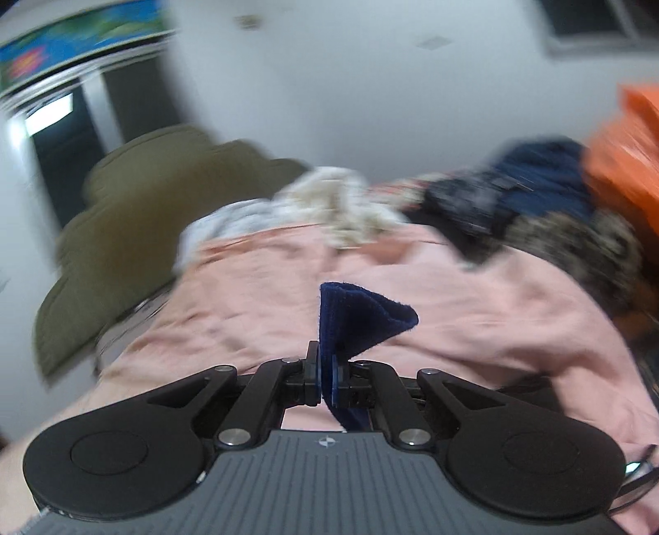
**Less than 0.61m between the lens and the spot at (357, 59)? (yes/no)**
no

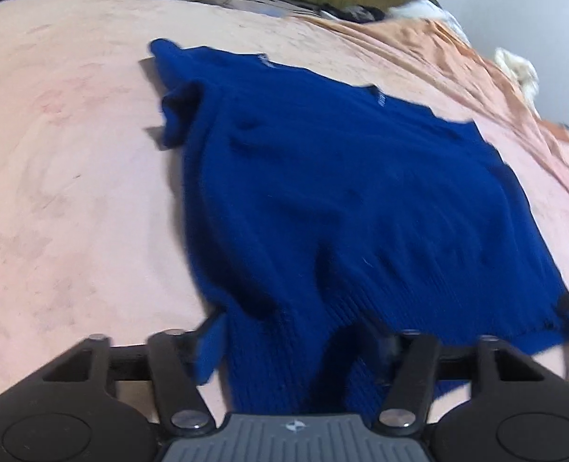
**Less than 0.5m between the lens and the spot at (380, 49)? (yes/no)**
no

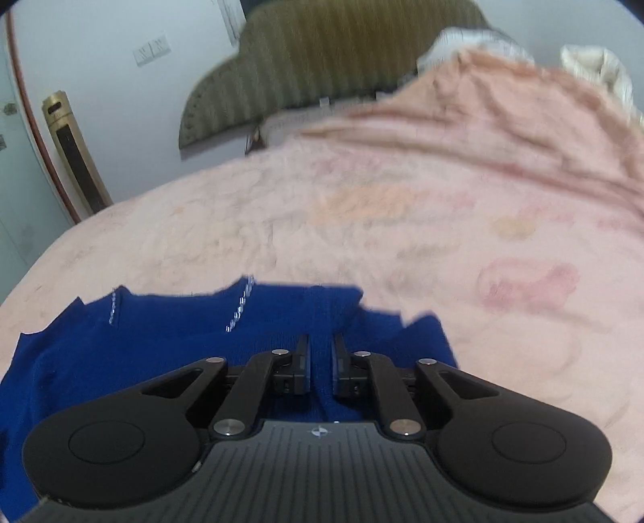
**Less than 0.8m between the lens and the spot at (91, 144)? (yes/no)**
no

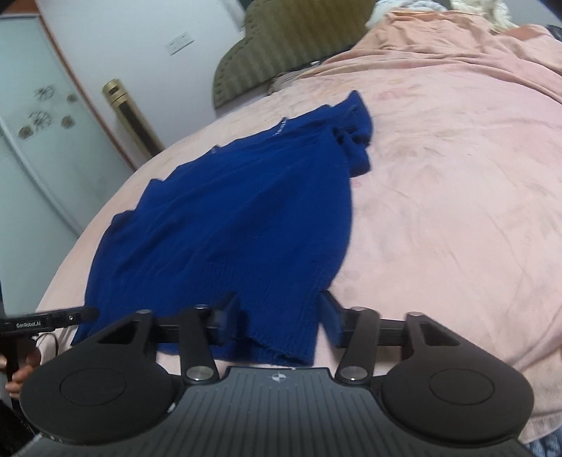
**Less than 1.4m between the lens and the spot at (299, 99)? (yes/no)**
yes

